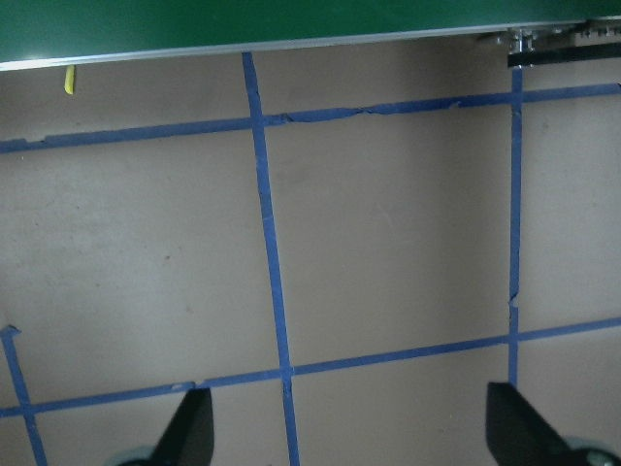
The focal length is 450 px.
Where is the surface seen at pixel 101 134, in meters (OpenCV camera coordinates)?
(-0.177, -0.081, 0.373)

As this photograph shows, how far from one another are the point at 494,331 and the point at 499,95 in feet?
0.77

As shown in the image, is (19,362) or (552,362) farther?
(552,362)

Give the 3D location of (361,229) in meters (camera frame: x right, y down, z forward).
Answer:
(0.044, -0.002, 0.421)

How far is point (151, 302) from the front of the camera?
1.350 ft

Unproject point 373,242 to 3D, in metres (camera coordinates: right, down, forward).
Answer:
(0.056, 0.009, 0.425)

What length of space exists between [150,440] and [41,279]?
18.9 centimetres

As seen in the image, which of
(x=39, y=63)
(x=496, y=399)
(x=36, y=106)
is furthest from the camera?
(x=36, y=106)

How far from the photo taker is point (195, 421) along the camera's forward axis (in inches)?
4.92

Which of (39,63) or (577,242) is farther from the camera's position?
(577,242)

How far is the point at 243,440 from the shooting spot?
456 mm

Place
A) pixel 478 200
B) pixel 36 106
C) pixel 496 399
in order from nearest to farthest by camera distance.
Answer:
1. pixel 496 399
2. pixel 36 106
3. pixel 478 200

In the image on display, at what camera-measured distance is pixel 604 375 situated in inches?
19.46

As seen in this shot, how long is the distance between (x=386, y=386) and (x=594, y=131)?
1.059 feet

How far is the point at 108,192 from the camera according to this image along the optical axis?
38.4cm

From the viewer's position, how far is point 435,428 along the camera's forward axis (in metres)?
0.48

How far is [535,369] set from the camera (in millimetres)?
481

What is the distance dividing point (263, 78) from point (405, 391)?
0.34m

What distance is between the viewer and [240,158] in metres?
0.39

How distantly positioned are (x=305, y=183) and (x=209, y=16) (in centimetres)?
15.9

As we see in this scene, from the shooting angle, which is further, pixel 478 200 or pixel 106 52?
pixel 478 200

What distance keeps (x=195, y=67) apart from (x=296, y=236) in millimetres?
168

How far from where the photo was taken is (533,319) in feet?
1.53
